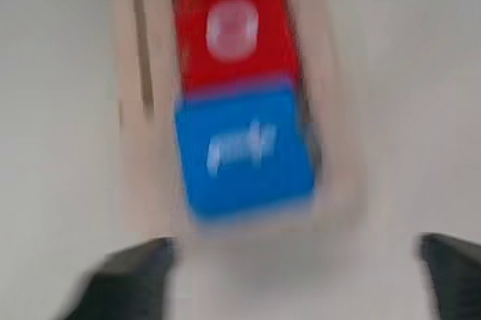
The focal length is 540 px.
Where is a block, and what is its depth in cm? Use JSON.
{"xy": [245, 154], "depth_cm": 12.1}
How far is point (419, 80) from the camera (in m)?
0.162
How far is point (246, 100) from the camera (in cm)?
12.4
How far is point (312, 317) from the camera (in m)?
0.136
